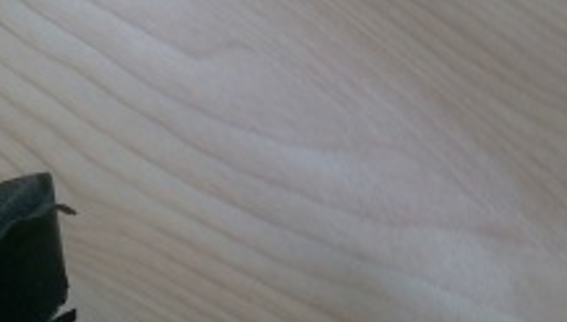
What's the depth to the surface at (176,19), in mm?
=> 176 millimeters
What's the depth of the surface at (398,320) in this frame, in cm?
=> 16.5 centimeters
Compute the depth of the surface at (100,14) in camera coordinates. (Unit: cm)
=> 17.4 centimeters
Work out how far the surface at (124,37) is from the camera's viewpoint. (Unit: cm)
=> 17.4 centimeters
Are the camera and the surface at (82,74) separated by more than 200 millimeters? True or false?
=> false
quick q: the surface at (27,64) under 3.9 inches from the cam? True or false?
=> false
